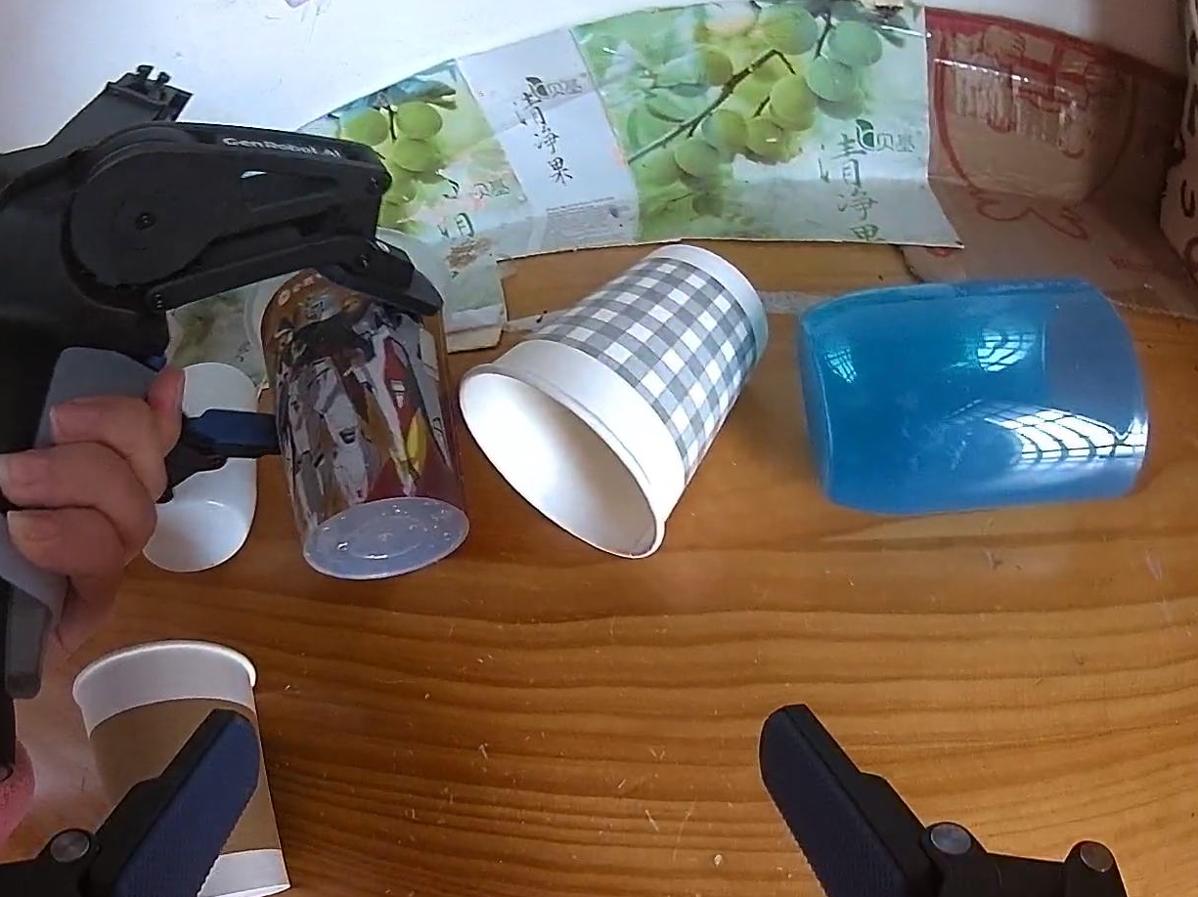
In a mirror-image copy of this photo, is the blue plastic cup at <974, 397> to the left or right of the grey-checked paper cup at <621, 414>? Left.
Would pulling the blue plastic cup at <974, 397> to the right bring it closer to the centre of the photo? No.
